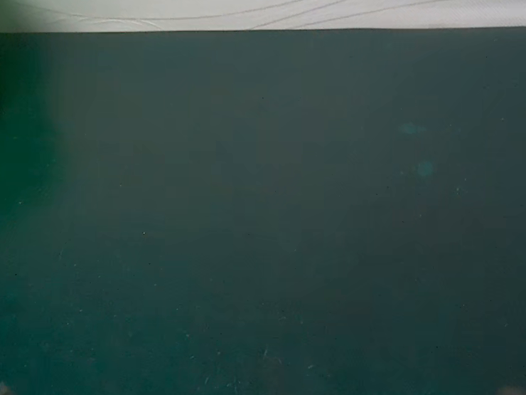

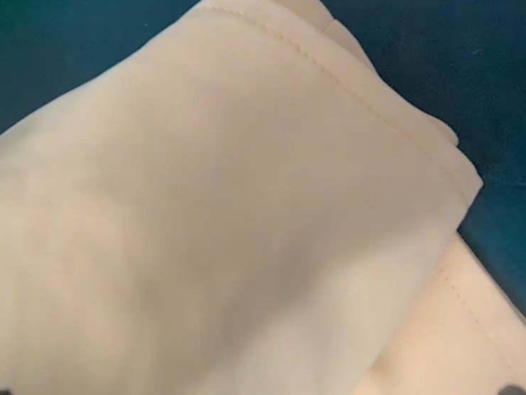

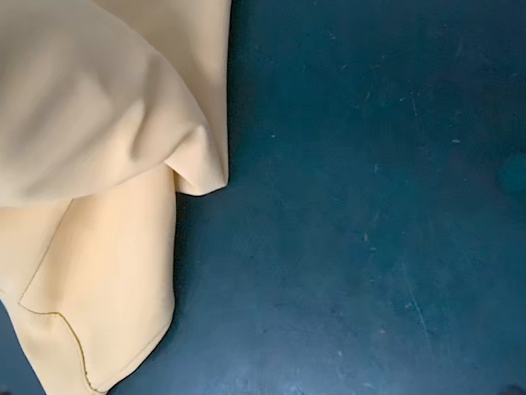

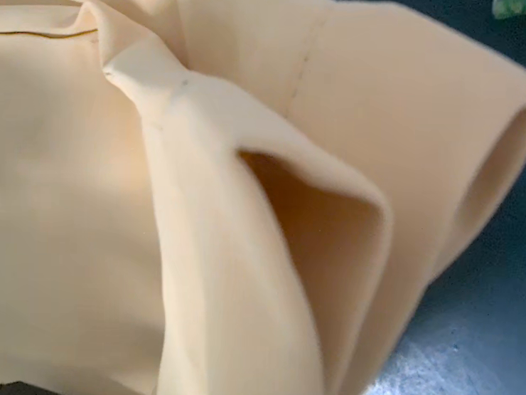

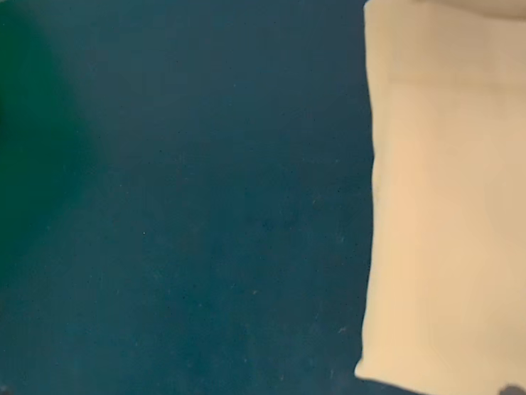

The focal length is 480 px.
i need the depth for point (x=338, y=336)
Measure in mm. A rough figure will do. around 306 millimetres
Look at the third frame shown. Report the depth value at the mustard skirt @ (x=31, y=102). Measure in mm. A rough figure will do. around 165 millimetres
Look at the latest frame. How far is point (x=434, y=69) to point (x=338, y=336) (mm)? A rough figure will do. around 159 millimetres
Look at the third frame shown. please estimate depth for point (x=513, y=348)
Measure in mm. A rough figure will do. around 194 millimetres
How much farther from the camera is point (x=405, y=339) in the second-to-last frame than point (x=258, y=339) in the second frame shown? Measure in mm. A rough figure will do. 37 millimetres
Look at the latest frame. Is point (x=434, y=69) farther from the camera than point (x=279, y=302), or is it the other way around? point (x=279, y=302)
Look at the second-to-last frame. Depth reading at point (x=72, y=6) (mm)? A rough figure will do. around 201 millimetres
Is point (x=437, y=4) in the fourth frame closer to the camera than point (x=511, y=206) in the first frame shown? yes
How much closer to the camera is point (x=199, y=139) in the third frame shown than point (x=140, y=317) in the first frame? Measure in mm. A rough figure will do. 146 millimetres
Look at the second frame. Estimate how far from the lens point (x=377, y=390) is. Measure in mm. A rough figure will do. around 212 millimetres
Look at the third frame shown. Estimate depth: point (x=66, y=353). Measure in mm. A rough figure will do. around 297 millimetres
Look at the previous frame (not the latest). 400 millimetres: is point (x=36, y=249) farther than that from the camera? no
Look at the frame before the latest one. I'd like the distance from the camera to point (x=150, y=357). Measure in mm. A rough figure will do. around 218 millimetres
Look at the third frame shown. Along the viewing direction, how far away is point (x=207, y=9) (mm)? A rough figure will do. around 256 millimetres
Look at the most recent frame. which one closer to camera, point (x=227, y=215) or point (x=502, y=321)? point (x=502, y=321)
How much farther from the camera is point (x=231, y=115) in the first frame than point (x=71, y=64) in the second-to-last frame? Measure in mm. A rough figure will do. 272 millimetres
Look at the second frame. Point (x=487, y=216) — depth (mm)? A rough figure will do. around 199 millimetres
